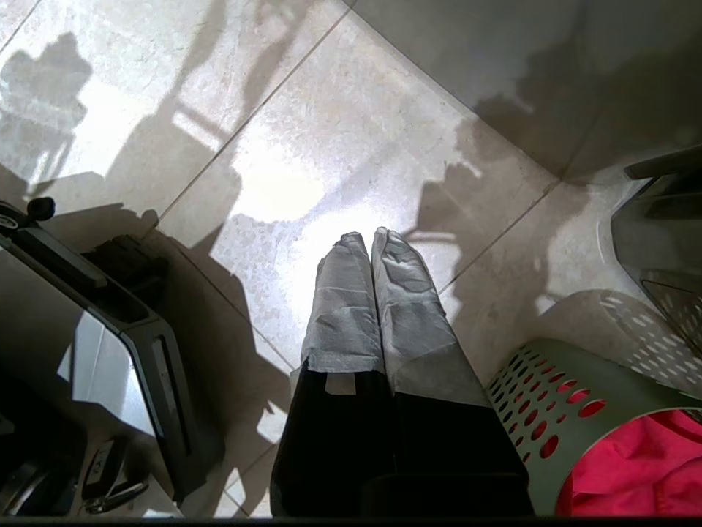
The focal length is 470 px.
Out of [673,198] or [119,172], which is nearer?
[673,198]

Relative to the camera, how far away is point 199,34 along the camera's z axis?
62.1 cm

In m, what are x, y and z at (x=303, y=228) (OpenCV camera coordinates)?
(-0.064, -0.047, 0.631)

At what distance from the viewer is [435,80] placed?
1.927 ft

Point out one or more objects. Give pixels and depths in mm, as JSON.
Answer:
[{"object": "red-pink garment", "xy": [657, 476], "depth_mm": 377}, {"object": "laundry basket", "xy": [540, 396], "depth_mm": 419}, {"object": "tiled floor", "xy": [299, 147], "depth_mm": 621}]

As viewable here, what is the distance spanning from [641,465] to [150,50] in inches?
28.34

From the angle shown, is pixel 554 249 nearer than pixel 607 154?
No

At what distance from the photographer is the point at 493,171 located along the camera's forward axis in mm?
597

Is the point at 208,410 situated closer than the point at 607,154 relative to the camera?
No

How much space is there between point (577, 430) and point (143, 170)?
23.57 inches

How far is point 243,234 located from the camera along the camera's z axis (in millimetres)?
640

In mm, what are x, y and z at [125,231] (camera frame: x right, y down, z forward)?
(-320, -46, 657)

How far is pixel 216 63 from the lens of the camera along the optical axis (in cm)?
62.2

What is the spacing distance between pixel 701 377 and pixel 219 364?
2.041ft

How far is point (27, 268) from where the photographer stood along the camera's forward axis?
1.327 ft

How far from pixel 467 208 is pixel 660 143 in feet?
0.92

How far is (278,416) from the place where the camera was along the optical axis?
2.161ft

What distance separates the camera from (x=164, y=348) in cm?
45.8
